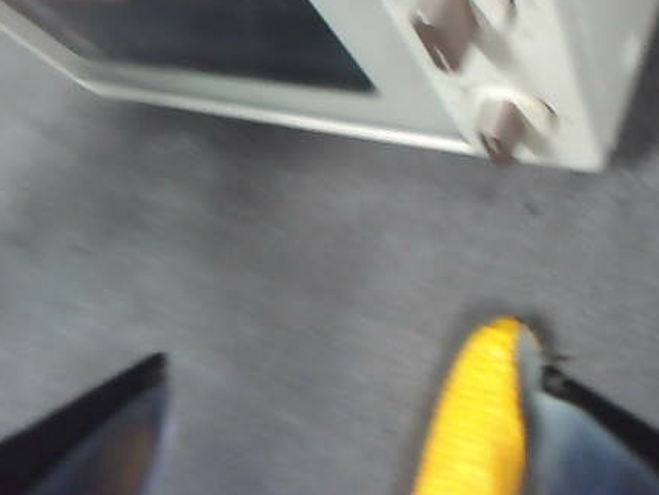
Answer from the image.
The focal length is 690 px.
Seen from the camera, pixel column 13, row 8 lies at a depth of 40.4 centimetres.
Pixel column 413, row 340 is at a depth of 35.0 centimetres.
Checking pixel column 566, row 43 against the corn at pixel column 466, row 471, the farther from the camera turns out to be the corn at pixel column 466, row 471.
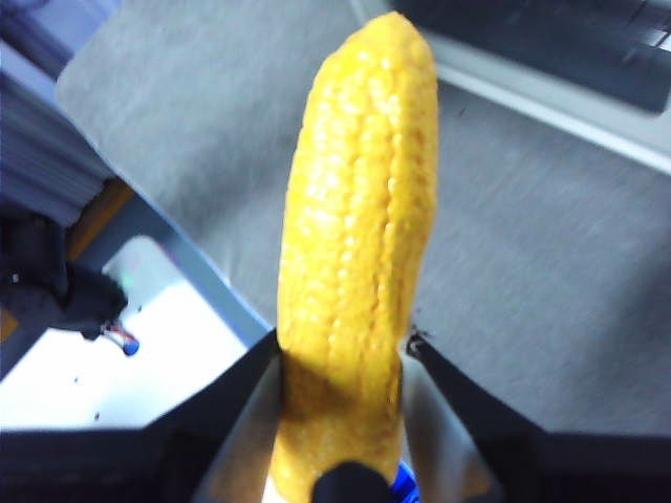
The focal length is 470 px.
Seen from the camera, pixel column 344, row 57 lies at a depth of 10.3 centimetres.
Pixel column 257, row 225 is at a depth of 46.6 centimetres.
Checking the grey table at pixel column 546, row 292 against the corn at pixel column 356, row 210, the farther from the camera turns out to be the grey table.
